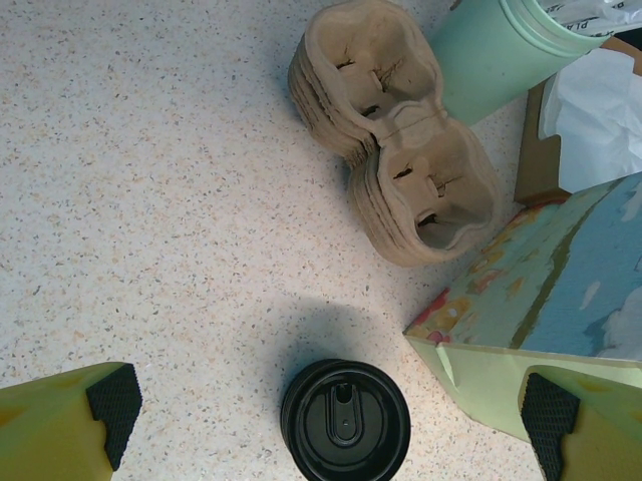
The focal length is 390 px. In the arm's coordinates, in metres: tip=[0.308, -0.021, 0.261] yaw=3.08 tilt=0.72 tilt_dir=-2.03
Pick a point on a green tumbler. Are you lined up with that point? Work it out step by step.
Green tumbler: at (492, 60)
Going straight down, the gripper lands at: (229, 331)
Offset right in the image ≈ 0.193 m
Offset up in the image ≈ 0.224 m
Image right, in the arm's axes = (cos(yaw), sin(yaw)) = (cos(3.08), sin(3.08)) = (-0.998, 0.062)
Image up, in the arm's axes = (-sin(yaw), cos(yaw)) = (-0.062, -0.998)
Move = offset right × image right + offset up × image up = 0.193 × (-0.998, 0.062) + 0.224 × (-0.062, -0.998) = (-0.207, -0.212) m
New position = tip + move = (0.308, -0.021) + (-0.207, -0.212) = (0.101, -0.233) m
Length of the move = √((-0.207)² + (-0.212)²) = 0.296 m
Lined up (within 0.02 m)? 0.296 ≥ 0.02, so no
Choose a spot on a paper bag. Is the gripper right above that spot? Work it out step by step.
Paper bag: at (562, 291)
Going straight down, the gripper lands at: (229, 331)
Offset right in the image ≈ 0.191 m
Offset up in the image ≈ 0.031 m
Image right, in the arm's axes = (cos(yaw), sin(yaw)) = (cos(3.08), sin(3.08)) = (-0.998, 0.062)
Image up, in the arm's axes = (-sin(yaw), cos(yaw)) = (-0.062, -0.998)
Move = offset right × image right + offset up × image up = 0.191 × (-0.998, 0.062) + 0.031 × (-0.062, -0.998) = (-0.193, -0.019) m
New position = tip + move = (0.308, -0.021) + (-0.193, -0.019) = (0.115, -0.040) m
Length of the move = √((-0.193)² + (-0.019)²) = 0.194 m
Lined up (within 0.02 m)? 0.194 ≥ 0.02, so no
